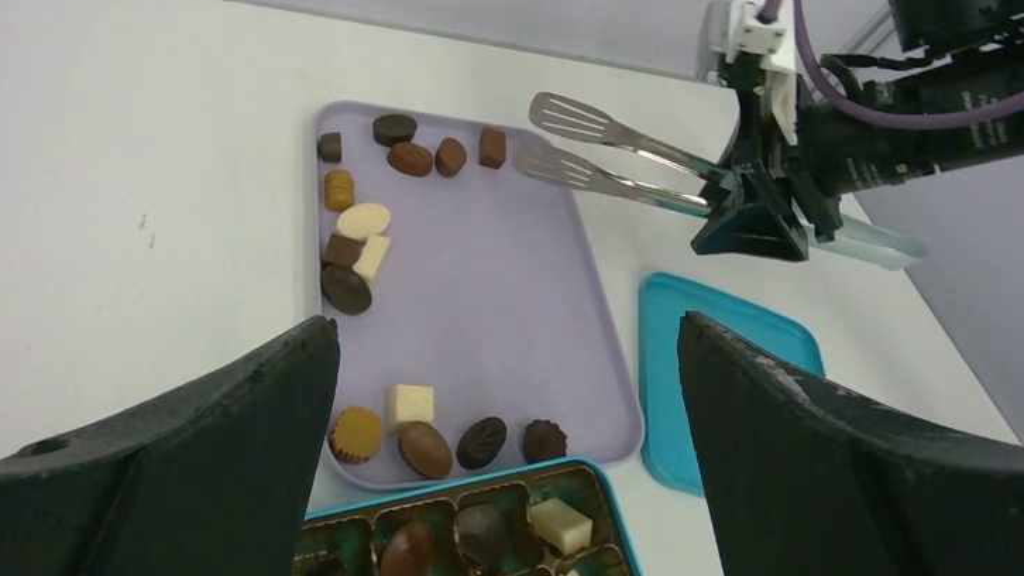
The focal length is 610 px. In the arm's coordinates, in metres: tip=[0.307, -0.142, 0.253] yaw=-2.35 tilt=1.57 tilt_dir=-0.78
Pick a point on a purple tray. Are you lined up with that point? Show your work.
Purple tray: at (485, 326)
Going straight down, the gripper lands at: (355, 534)
Error right in the image ≈ 0.075 m
Error up in the image ≈ 0.155 m
Image right, in the arm's axes = (cos(yaw), sin(yaw)) = (cos(-2.35), sin(-2.35)) = (-0.703, -0.711)
Image up, in the arm's axes = (-sin(yaw), cos(yaw)) = (0.711, -0.703)
Move = error right × image right + error up × image up = 0.075 × (-0.703, -0.711) + 0.155 × (0.711, -0.703) = (0.057, -0.162) m
Goal = tip + move = (0.307, -0.142) + (0.057, -0.162) = (0.364, -0.304) m
Distance to move = √(0.057² + (-0.162)²) = 0.172 m
Lined up (within 0.02 m)? 0.172 ≥ 0.02, so no
